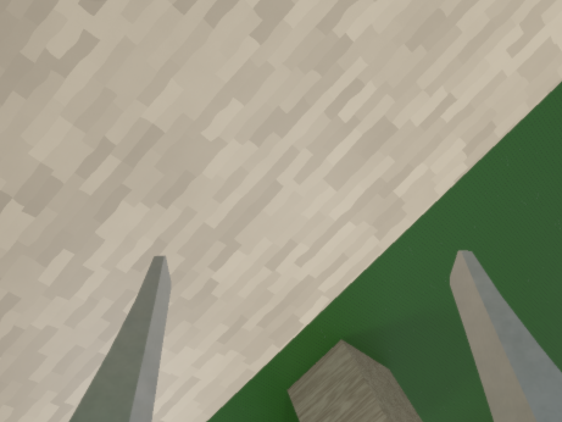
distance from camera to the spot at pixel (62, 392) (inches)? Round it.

18 in

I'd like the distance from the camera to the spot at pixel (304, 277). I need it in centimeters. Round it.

48 cm

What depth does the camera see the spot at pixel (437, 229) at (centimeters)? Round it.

144 cm

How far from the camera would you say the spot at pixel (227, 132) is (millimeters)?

384 mm

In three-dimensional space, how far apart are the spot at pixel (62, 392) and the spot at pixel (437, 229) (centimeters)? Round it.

116 cm

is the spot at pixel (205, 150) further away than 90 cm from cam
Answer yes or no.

no

